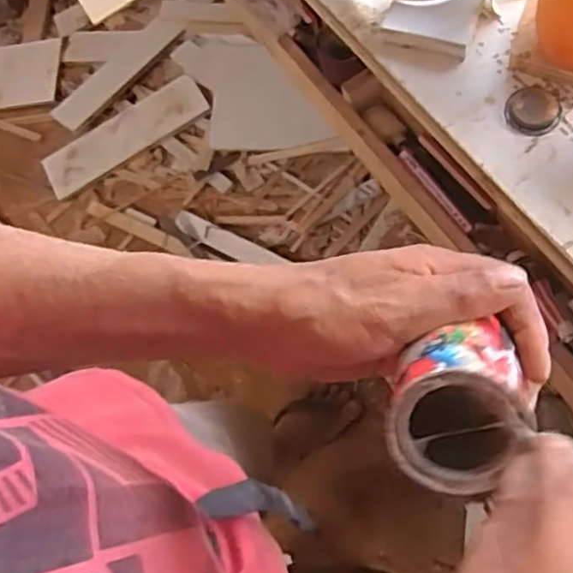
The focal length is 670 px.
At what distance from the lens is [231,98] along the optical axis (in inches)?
58.12

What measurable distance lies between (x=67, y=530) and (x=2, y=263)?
114 millimetres

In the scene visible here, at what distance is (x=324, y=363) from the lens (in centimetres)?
29.8

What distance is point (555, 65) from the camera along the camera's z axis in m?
0.512

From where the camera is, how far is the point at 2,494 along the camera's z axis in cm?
27.5

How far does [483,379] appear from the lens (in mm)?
244

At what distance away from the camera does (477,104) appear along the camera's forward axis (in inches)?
21.22

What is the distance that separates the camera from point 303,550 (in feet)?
4.117

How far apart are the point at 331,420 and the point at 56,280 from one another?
100.2 cm

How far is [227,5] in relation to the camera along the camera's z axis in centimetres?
154.3

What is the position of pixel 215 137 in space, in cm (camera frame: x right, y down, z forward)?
(-15.5, -33.3, 149.6)

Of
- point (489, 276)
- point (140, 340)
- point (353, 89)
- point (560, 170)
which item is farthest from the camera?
point (353, 89)

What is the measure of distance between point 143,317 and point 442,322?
0.132 m

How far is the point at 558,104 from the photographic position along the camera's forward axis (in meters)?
0.516

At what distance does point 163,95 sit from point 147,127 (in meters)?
0.081

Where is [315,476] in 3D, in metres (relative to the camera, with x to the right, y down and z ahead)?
(0.061, 0.336, 1.297)

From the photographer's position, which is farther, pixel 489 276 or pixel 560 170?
pixel 560 170

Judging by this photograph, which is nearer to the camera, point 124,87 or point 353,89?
point 353,89

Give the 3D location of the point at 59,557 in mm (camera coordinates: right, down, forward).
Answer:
(-82, 98, 289)

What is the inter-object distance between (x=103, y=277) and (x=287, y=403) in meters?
1.001

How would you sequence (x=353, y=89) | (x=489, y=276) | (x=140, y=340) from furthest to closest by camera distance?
(x=353, y=89), (x=140, y=340), (x=489, y=276)

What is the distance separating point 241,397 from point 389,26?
872 mm

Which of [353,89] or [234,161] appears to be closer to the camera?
[353,89]
